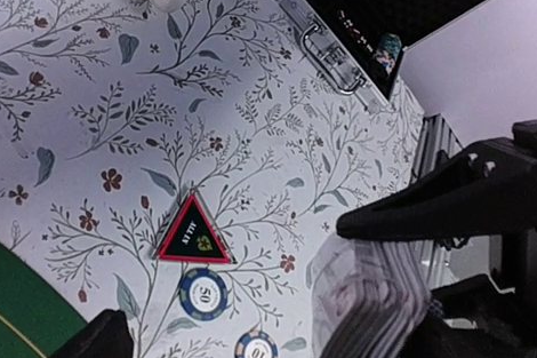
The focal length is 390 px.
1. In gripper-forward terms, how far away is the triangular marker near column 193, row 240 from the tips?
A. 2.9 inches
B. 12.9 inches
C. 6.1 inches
C
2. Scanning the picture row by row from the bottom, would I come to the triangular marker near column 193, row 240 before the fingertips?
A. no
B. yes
A
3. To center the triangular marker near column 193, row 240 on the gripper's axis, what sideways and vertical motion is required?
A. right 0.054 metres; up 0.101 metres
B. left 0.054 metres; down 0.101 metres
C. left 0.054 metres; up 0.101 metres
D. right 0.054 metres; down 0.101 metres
B
